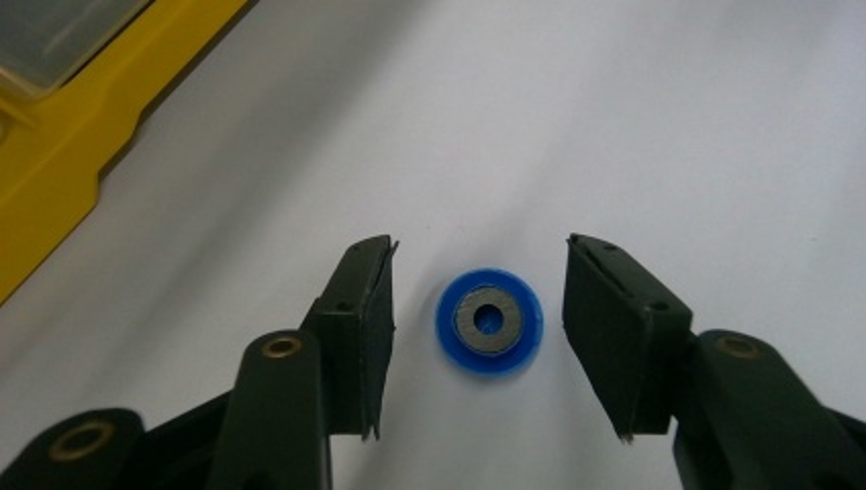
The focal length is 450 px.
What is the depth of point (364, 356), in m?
0.074
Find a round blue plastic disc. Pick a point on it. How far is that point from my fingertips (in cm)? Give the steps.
Where the fingertips would meet: at (471, 274), depth ≈ 11.4 cm
Round blue plastic disc: at (491, 362), depth ≈ 11.6 cm
Ahead = object depth - fingertip depth = 11.6 - 11.4 = 0.2 cm
Right of the fingertips ≈ 0.5 cm
Down from the fingertips ≈ 2.3 cm
Total distance = √(ahead² + right² + down²) = √(0.2² + 0.5² + 2.3²) = 2.4 cm
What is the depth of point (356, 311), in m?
0.074
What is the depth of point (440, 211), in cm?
13.8
